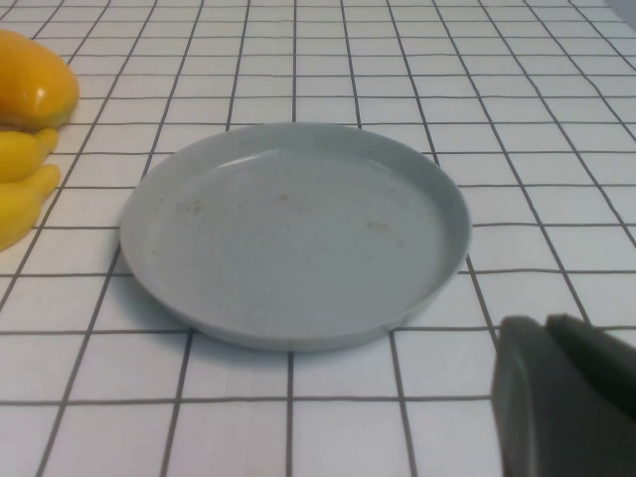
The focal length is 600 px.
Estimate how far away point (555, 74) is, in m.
0.526
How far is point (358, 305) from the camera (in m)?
0.311
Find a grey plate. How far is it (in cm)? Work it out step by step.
Position in the image: (301, 238)
Endpoints: (120, 237), (469, 237)
Apparent size = 469 - 120 = 349 px
True size ≈ 19.0 cm
Depth = focal length · true size / apparent size = 600 · 19.0 / 349 = 32.7 cm
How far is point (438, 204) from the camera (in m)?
0.367
